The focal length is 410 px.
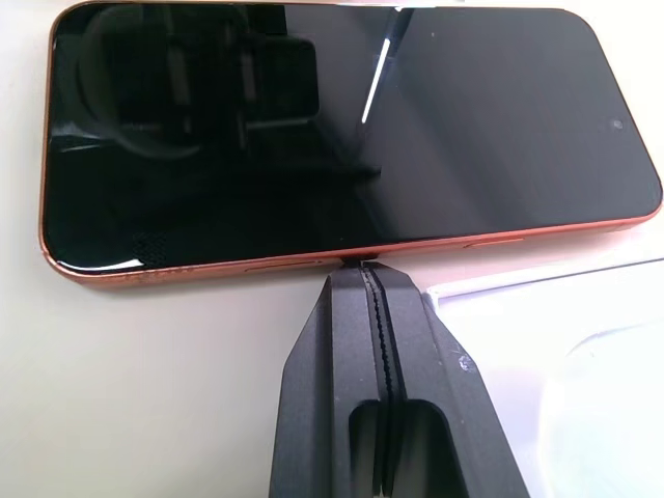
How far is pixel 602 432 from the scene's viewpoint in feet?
0.302

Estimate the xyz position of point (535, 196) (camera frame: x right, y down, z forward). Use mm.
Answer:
(54, -13, 104)

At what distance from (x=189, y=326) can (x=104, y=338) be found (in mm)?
18

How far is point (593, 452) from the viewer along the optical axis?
0.090 metres

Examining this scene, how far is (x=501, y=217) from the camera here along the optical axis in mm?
101

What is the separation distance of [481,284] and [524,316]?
1.3cm

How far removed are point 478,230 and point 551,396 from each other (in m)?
0.042

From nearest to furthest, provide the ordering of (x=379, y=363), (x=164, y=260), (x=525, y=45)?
(x=379, y=363), (x=164, y=260), (x=525, y=45)

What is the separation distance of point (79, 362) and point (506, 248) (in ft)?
0.340

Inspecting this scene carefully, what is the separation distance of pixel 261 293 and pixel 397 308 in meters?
0.036

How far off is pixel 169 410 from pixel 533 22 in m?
0.150

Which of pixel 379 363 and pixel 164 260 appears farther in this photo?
pixel 164 260

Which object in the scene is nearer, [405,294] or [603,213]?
[405,294]

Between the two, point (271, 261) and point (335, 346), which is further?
point (271, 261)

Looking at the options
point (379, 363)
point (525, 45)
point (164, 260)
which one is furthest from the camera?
point (525, 45)

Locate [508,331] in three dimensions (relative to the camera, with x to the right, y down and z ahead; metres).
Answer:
(0.043, 0.019, 0.096)

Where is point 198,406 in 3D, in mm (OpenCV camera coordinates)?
(-28, 34, 88)

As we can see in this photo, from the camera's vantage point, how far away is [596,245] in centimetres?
10.9

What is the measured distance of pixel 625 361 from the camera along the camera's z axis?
10.0cm

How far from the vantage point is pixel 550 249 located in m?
0.106

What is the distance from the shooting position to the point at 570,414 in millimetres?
92

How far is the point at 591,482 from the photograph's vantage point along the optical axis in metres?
0.087

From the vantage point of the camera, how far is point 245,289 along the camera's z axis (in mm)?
95
